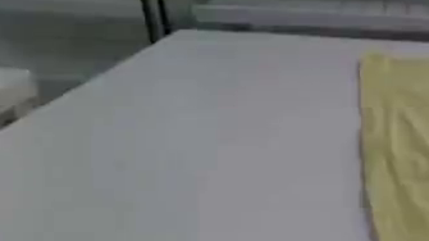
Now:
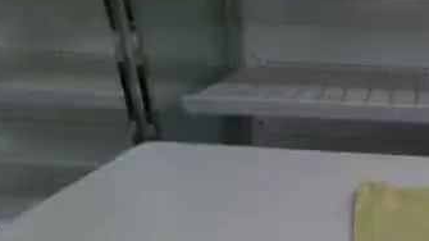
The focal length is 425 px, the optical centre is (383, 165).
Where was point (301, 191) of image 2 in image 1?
[318, 59]
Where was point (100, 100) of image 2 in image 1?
[116, 9]
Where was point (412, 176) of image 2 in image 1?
[404, 52]
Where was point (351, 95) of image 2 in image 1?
[347, 7]
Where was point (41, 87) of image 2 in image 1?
out of view
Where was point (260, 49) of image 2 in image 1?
out of view
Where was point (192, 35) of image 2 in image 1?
out of view
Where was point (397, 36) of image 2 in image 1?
out of view
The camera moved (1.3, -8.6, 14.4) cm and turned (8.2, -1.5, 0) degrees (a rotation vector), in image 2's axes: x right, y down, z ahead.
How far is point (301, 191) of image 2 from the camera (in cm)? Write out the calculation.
Match in image 1: (318, 59)
Lens distortion: small
With the camera's turn undone = (318, 59) rotated by (-8.2, 1.5, 0) degrees = (331, 122)
Disparity in y = 122 - 191 = -69 px
Pixels from centre = 122 - 165 = -43 px
Depth = (focal length * move down - pixels from centre * move ahead) / disparity = (425 * (-8.6) - (-43) * 14.4) / (-69) = (-3655 - (-619.2)) / (-69) = -3035.8 / (-69) = 44.0 cm
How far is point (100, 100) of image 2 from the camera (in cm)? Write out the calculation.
Match in image 1: (116, 9)
Lens distortion: small
With the camera's turn undone = (116, 9) rotated by (-8.2, 1.5, 0) degrees = (142, 77)
Disparity in x = 142 - 100 = 42 px
Pixels from centre = 142 - 383 = -241 px
Depth = (focal length * move right - pixels from centre * move ahead) / disparity = (425 * 1.3 - (-241) * 14.4) / 42 = (552.5 - (-3470.4)) / 42 = 4022.9 / 42 = 95.8 cm
